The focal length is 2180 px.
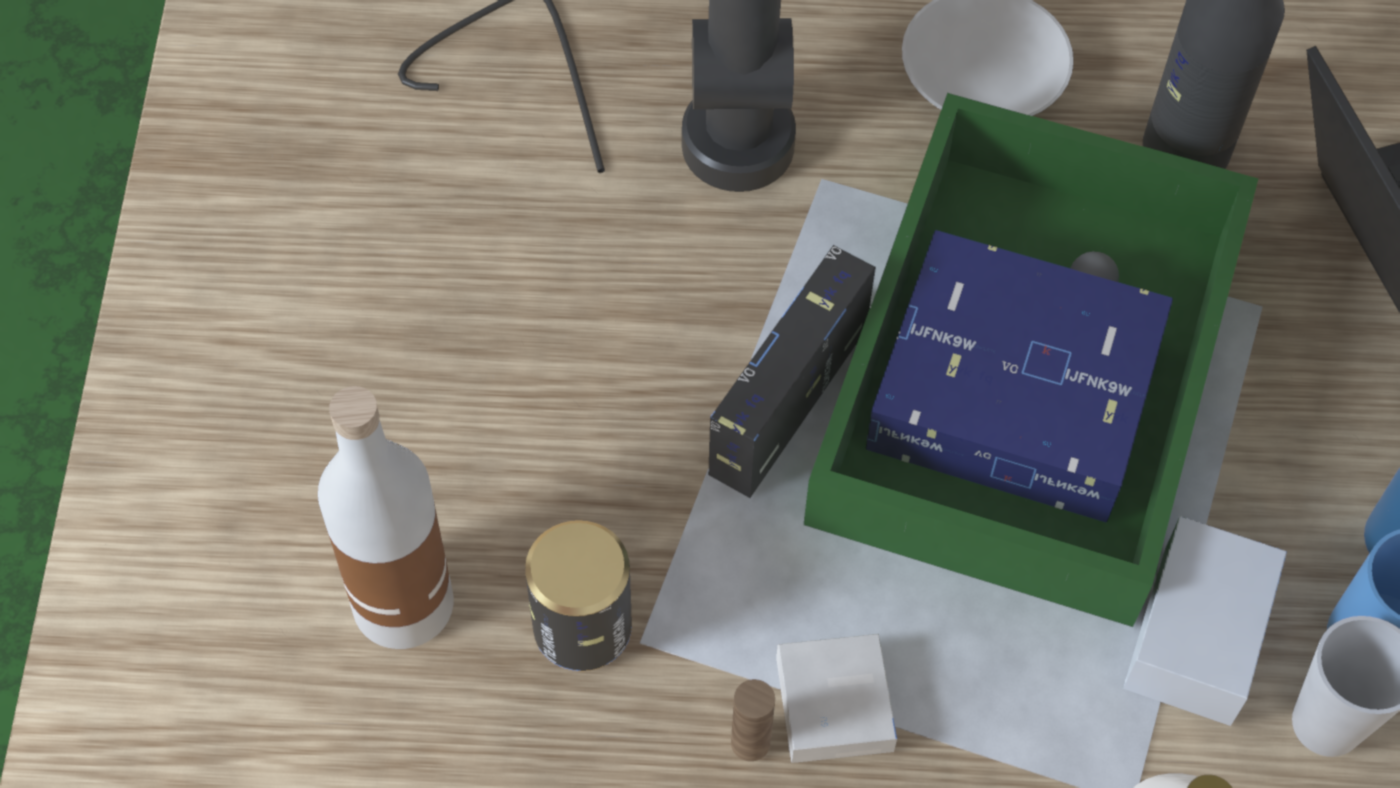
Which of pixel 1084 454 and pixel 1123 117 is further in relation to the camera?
pixel 1123 117

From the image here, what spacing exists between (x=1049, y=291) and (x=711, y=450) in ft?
0.976

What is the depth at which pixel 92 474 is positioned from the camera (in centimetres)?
169.7

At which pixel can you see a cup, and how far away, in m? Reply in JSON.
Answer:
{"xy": [1357, 677], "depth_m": 1.585}

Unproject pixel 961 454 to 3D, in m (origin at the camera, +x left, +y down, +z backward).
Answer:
(-0.199, 0.046, -1.666)

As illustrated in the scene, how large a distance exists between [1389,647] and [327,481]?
748 mm

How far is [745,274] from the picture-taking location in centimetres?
179.6

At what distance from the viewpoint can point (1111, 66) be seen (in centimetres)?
190.7

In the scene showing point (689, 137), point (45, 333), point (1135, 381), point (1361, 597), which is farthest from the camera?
point (45, 333)

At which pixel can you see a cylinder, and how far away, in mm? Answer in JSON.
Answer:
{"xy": [752, 719], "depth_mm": 1515}

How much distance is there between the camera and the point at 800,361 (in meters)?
1.643

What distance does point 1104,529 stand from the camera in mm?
1679

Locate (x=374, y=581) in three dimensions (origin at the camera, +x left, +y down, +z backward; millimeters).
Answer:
(227, 131, -1524)

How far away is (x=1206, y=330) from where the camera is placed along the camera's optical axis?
1684mm

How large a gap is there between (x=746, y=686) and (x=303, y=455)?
41.9 centimetres

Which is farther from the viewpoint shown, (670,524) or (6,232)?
(6,232)

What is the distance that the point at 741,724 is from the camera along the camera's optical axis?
1.531 metres

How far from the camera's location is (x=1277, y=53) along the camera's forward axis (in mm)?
1917

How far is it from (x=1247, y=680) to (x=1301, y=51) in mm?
633
